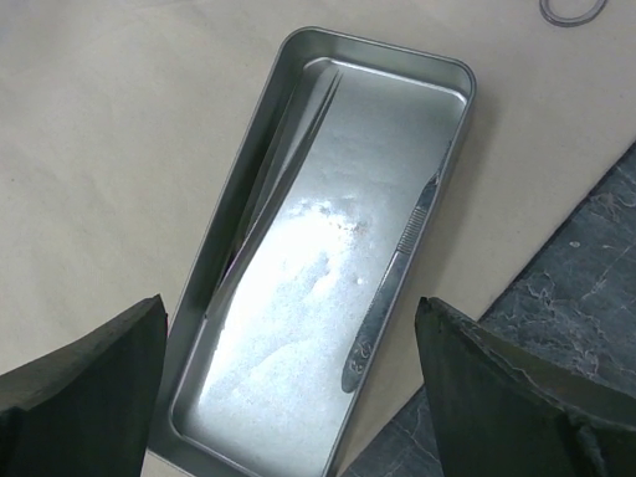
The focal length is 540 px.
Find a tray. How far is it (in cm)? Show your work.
Position in the image: (362, 114)
Opposite edges: (207, 231), (393, 302)
Size in the image = sqrt((393 - 207)^2 + (302 - 231)^2) = 199 px
Real size: about 9.1 cm
Depth = focal length * real size / size in the image = 540 * 9.1 / 199 = 24.7 cm
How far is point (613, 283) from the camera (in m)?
0.22
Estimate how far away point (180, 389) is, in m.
0.26
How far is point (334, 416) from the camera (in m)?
0.24
